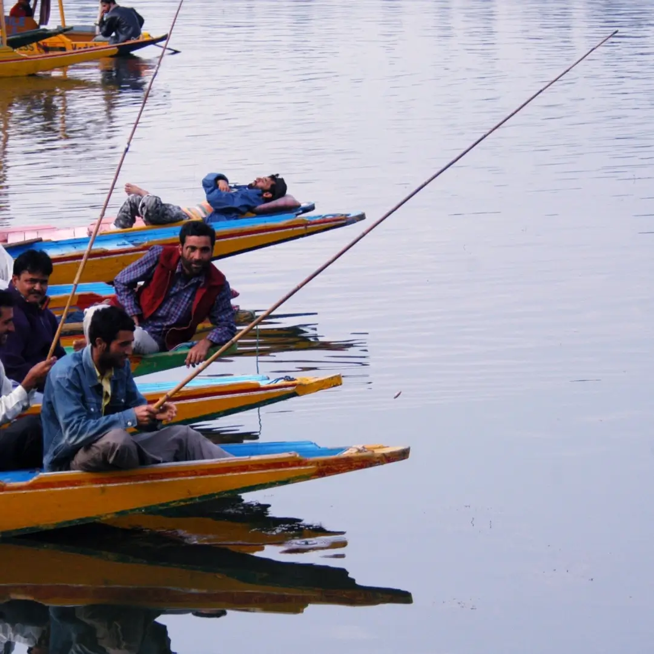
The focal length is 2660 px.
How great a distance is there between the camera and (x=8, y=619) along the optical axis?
32.7 feet

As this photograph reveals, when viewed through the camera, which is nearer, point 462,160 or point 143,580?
point 143,580

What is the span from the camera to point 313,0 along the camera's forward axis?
7025 cm

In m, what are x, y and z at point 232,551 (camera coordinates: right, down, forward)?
(-0.39, 0.93, 11.07)

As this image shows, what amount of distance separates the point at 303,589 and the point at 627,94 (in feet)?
91.0

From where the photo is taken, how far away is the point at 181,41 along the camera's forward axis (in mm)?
52312

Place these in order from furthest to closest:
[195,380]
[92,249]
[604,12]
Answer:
[604,12] → [92,249] → [195,380]

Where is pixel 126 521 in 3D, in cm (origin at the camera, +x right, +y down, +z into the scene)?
(-87, 85, 1159)

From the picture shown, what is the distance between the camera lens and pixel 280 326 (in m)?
17.8

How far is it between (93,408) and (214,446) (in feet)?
2.79

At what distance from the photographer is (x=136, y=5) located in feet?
221

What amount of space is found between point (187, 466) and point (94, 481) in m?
0.37

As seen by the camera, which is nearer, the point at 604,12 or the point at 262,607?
the point at 262,607

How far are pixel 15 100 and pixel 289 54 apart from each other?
1134 centimetres

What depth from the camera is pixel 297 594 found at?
1031 centimetres

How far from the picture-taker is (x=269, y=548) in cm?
1109

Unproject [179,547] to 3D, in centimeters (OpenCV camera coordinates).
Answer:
(-62, 92, 1114)

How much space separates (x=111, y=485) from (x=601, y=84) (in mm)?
30290

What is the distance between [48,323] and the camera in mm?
12305

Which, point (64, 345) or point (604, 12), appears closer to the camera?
point (64, 345)

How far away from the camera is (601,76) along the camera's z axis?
41.9 metres

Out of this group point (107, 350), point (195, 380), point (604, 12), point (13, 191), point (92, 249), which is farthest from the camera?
point (604, 12)

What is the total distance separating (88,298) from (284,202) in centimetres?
368
